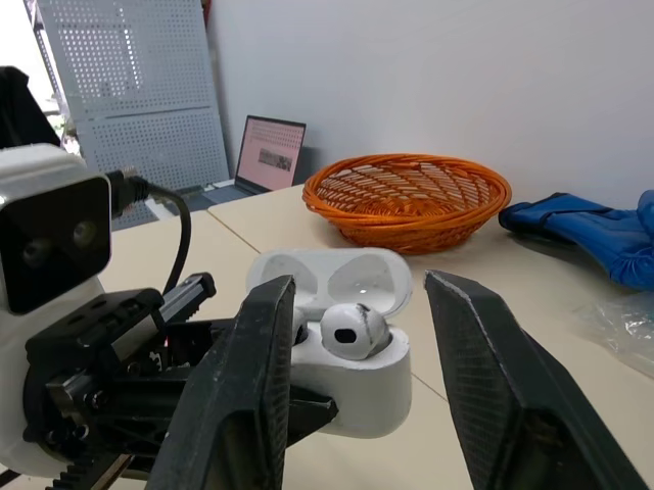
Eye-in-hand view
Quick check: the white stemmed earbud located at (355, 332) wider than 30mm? no
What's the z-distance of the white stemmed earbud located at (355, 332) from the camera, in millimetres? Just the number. 108
